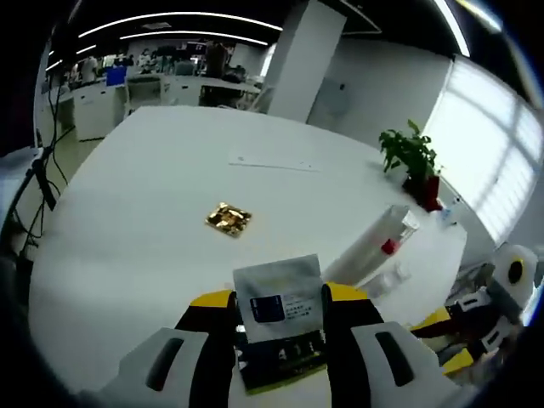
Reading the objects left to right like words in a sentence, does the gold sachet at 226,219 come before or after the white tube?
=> before
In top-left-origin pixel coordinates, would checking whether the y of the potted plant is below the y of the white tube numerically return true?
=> yes
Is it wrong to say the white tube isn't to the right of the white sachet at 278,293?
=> yes
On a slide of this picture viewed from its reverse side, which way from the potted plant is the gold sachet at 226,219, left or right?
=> right
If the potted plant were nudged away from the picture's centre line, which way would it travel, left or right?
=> right
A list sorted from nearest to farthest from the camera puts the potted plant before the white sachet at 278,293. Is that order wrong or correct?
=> wrong
